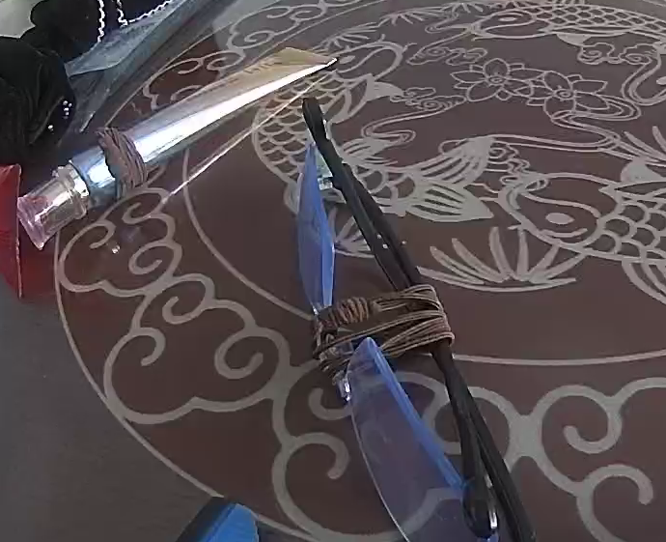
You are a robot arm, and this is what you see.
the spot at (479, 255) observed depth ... 0.159 meters
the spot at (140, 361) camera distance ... 0.161 meters
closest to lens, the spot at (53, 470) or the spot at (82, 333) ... the spot at (53, 470)
